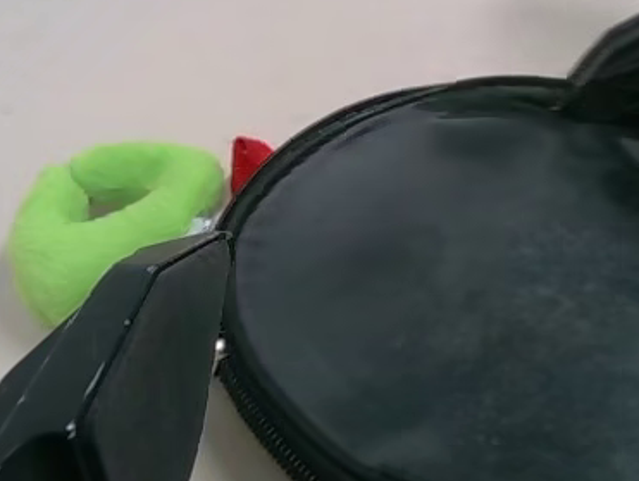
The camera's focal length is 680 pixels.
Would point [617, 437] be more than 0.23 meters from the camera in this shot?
No.
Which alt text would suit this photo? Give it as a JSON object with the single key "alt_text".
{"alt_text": "Round black zipped item next to a green plush ring and a partly hidden red object on a pale surface"}
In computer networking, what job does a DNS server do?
It translates domain names into IP addresses.
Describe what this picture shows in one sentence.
A large, round black item with a zip around its edge lies on a pale surface, with a bright green ring-shaped soft object and a bit of something red beside it, and a dark gripper finger in the lower left.
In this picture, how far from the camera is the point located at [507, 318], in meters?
0.174 meters.
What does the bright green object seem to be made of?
It seems to be made of soft, plush fabric.
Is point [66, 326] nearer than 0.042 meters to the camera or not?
No.
